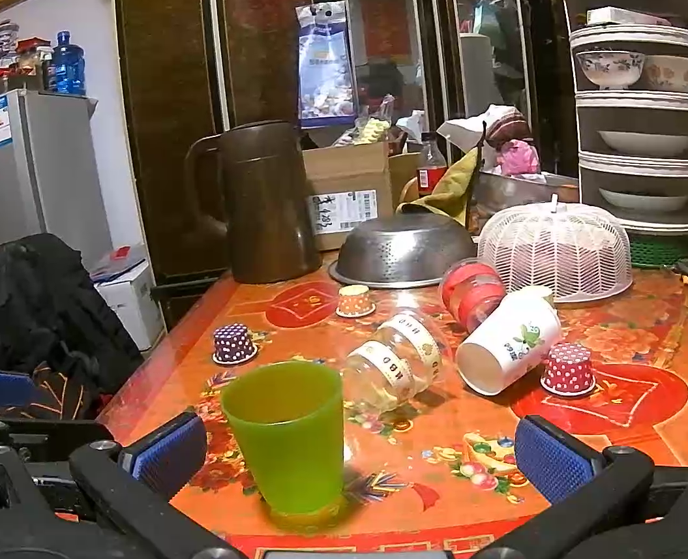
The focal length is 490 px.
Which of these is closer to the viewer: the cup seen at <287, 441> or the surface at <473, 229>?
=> the cup seen at <287, 441>
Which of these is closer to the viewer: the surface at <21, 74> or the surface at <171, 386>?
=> the surface at <171, 386>
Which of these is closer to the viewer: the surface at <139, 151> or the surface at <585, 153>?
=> the surface at <585, 153>
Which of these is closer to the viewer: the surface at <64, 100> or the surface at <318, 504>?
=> the surface at <318, 504>
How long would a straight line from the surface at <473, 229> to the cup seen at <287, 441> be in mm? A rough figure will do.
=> approx. 712 mm
